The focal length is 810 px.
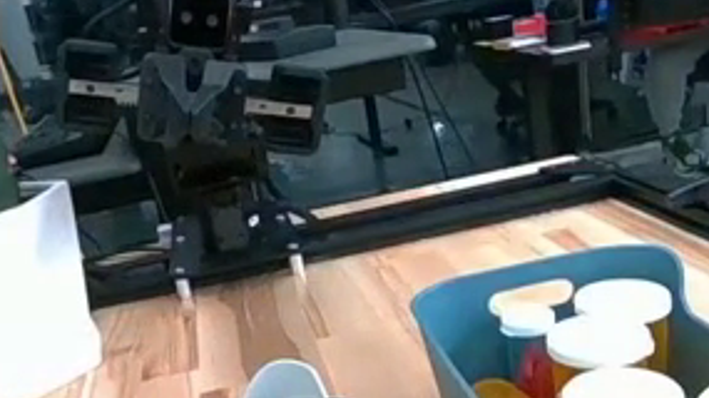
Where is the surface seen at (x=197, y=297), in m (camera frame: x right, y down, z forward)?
(-0.144, 0.090, 0.720)

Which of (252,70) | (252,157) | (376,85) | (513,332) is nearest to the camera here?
(513,332)

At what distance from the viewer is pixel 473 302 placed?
439mm

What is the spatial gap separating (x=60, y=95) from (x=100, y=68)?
0.112ft

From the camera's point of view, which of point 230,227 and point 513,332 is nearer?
point 513,332

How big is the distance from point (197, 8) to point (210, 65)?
0.062 metres

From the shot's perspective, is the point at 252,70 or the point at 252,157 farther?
the point at 252,157

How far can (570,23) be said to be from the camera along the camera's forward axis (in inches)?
102.85

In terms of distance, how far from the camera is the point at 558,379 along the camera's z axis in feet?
1.259

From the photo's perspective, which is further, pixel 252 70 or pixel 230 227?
pixel 230 227

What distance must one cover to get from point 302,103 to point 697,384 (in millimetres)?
333

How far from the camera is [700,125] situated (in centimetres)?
361.7

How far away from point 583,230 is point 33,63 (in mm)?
3345

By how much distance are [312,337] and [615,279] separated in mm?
234

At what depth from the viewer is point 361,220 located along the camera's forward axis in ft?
2.692

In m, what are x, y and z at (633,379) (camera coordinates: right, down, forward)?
(0.115, 0.076, 0.345)

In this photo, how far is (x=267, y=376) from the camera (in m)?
0.377

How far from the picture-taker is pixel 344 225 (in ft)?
2.679

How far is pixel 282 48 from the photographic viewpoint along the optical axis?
3.969ft

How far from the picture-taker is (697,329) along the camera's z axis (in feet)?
1.287

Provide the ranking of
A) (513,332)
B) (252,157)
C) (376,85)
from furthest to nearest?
(376,85) → (252,157) → (513,332)

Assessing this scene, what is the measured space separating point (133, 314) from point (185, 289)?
0.052m

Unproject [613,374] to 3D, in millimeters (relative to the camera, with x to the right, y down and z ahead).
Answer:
(108, 75, 350)
